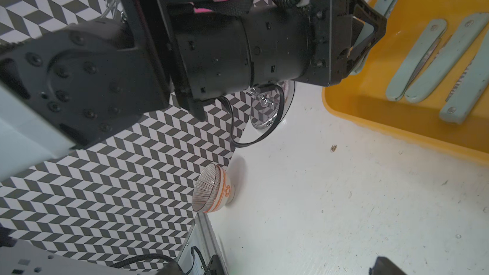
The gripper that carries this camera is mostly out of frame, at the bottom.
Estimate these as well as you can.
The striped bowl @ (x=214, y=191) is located 36 cm from the end effector's fingertips.
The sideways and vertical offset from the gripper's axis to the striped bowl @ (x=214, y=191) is 11 cm to the left and 17 cm down.
